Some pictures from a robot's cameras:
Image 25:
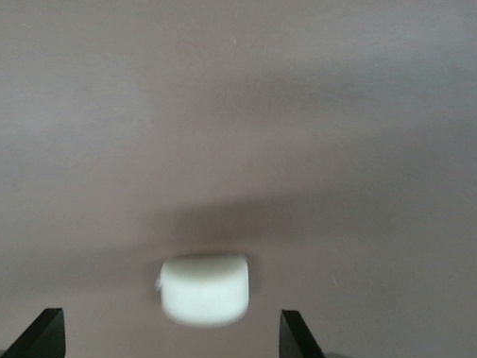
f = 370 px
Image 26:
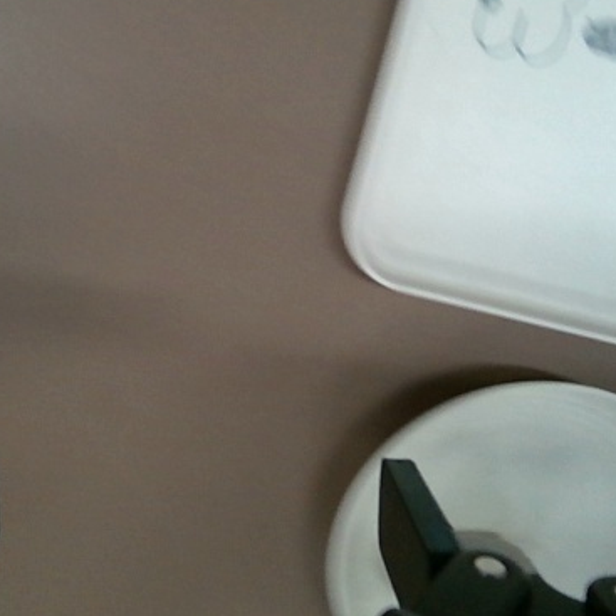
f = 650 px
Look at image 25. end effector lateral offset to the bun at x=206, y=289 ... 0.02 m right.
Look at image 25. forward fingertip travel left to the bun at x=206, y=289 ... 0.07 m.
